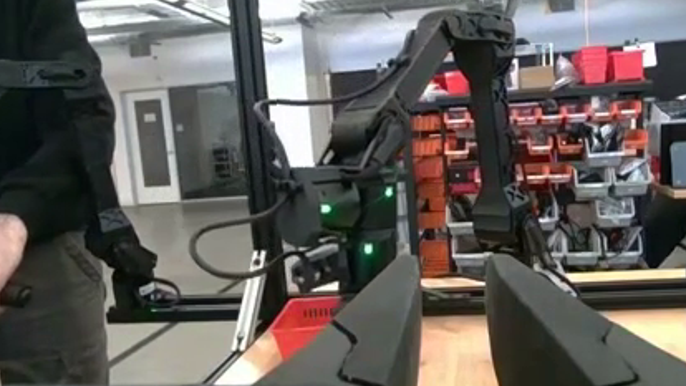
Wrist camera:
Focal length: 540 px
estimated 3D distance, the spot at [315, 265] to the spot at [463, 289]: 0.34m.
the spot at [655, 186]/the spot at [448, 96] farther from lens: The spot at [448, 96].
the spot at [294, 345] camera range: 0.63m.
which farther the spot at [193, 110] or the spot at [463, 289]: The spot at [193, 110].
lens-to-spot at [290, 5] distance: 4.77m.
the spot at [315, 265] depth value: 0.57m.
